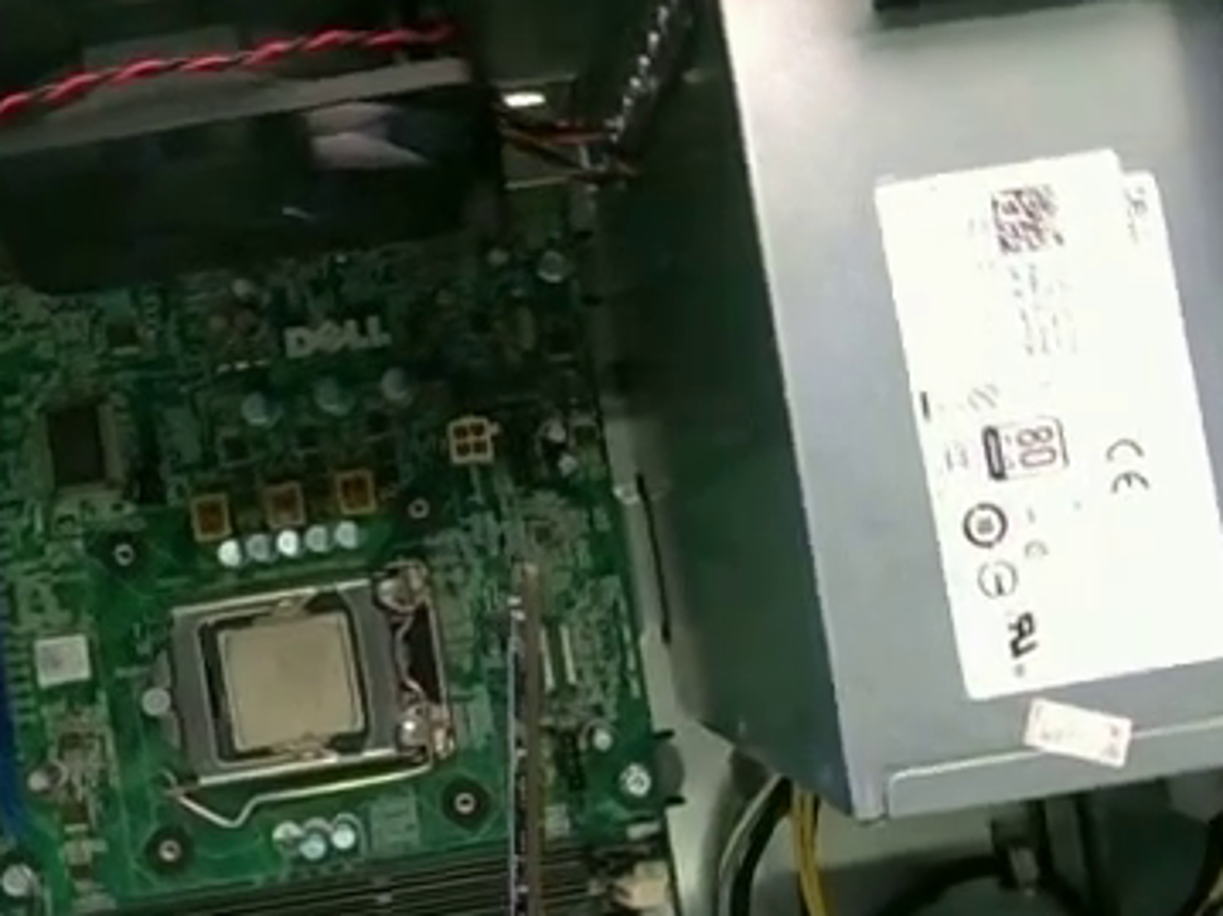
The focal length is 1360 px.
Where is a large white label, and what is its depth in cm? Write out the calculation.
Pixel: (1061, 413)
Endpoints: (1013, 164), (1106, 680)
Size in pixels = √((1106 − 1013)² + (680 − 164)²) = 524 px
True size ≈ 7.8 cm
Depth = focal length × true size / size in pixels = 1360 × 7.8 / 524 = 20.2 cm
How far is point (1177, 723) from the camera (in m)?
0.199
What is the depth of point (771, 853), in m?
0.343
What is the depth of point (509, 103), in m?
0.303
